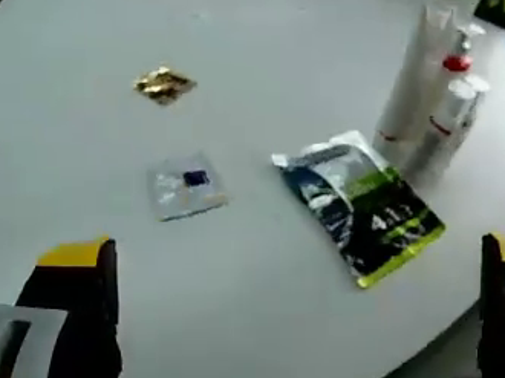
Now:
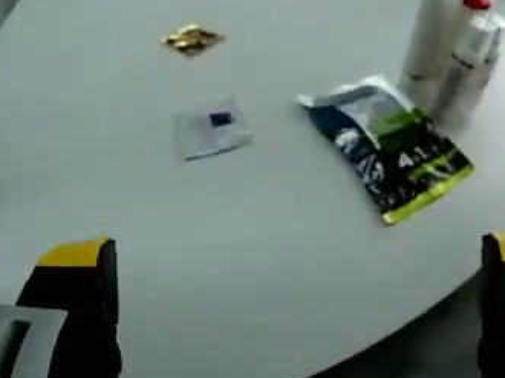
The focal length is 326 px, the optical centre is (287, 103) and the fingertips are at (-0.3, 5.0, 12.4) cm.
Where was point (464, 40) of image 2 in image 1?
[443, 105]
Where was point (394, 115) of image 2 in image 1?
[367, 175]
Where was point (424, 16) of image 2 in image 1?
[404, 80]
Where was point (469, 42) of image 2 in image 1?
[447, 107]
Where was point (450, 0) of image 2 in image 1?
[431, 65]
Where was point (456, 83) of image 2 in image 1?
[433, 146]
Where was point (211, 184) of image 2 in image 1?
[188, 244]
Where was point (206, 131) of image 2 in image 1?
[181, 190]
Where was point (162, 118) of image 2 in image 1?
[134, 172]
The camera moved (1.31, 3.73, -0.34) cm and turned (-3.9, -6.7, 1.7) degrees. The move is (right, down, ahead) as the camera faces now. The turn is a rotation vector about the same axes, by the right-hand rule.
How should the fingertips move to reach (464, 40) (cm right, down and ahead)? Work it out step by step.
In image 1: (443, 105)
Lens distortion: too large to triangulate
Depth ≈ 26.4 cm
Right of the camera ≈ 16.3 cm
Down from the camera ≈ -5.8 cm
From the fingertips = (right, down, depth) - fingertips = (16.3, -5.8, 26.4) - (-0.3, 5.0, 12.4) = (16.6, -10.8, 14.0) cm
Is that point where the fingertips would close? no
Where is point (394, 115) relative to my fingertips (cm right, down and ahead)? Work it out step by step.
In image 1: (367, 175)
Lens distortion: too large to triangulate
Depth ≈ 32.5 cm
Right of the camera ≈ 11.1 cm
Down from the camera ≈ 1.2 cm
From the fingertips = (right, down, depth) - fingertips = (11.1, 1.2, 32.5) - (-0.3, 5.0, 12.4) = (11.4, -3.8, 20.1) cm
Is that point where the fingertips would close? no
